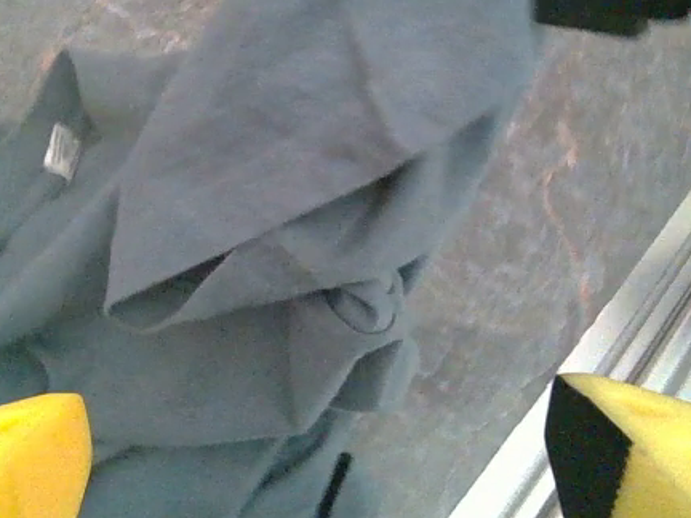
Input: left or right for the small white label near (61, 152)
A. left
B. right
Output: A. left
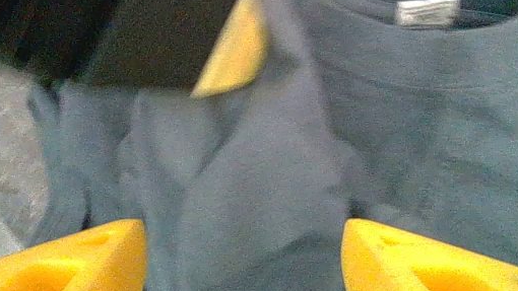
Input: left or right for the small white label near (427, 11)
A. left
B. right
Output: B. right
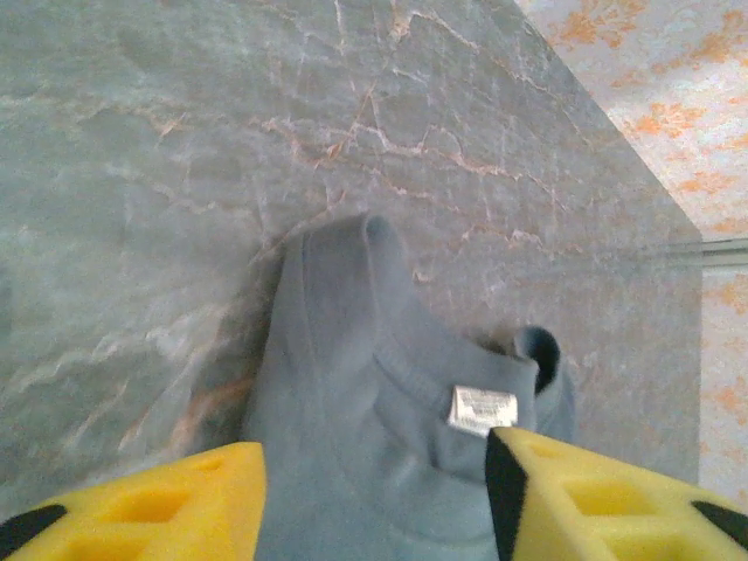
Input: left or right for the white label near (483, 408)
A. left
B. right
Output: B. right
